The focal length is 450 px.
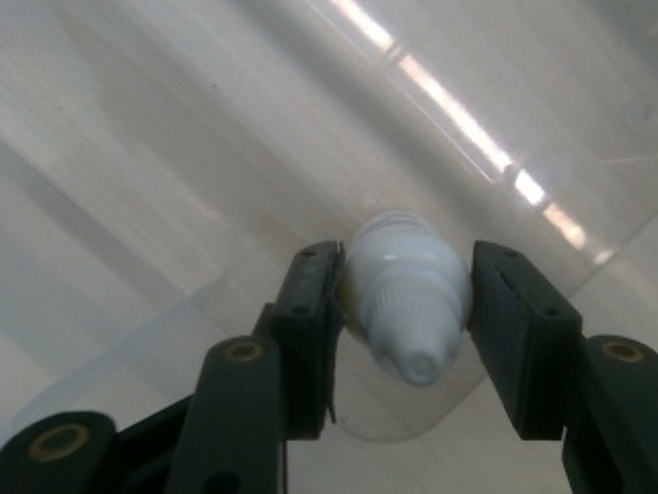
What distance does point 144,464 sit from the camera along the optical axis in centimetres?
6.3

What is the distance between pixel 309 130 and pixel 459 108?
1.96 inches

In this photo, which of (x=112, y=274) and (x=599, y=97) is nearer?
(x=599, y=97)

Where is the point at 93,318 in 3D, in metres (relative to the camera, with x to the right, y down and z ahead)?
(-0.085, 0.026, 0.169)

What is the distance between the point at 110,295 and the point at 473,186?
0.134m

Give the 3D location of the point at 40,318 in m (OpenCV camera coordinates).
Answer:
(-0.105, 0.026, 0.171)

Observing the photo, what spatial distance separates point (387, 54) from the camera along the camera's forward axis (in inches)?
5.57

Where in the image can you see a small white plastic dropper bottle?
(408, 299)

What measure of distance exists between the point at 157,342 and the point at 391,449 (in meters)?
0.097

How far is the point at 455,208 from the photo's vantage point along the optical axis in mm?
149

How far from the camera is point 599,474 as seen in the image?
0.061 m

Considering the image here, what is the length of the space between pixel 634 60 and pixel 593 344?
0.378 ft

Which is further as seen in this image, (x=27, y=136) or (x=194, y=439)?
(x=27, y=136)

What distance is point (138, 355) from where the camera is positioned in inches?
6.73

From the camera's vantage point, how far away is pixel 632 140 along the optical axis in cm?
13.9

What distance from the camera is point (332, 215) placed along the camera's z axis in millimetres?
154

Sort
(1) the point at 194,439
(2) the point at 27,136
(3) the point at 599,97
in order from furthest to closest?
(2) the point at 27,136 → (3) the point at 599,97 → (1) the point at 194,439

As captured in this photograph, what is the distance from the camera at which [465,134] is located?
5.67 inches
